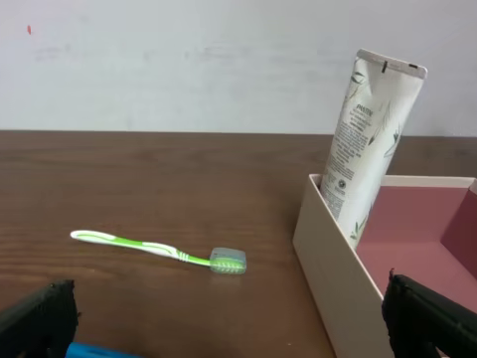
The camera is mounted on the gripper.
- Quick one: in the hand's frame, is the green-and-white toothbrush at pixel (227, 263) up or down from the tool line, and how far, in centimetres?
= down by 14
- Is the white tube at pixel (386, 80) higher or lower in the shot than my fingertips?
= Higher.
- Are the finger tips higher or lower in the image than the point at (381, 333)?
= Higher.
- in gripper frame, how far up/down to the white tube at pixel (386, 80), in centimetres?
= up by 3
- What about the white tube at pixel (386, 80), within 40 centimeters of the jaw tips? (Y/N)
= Y.
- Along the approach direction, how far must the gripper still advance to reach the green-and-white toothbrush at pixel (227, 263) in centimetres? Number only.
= 18
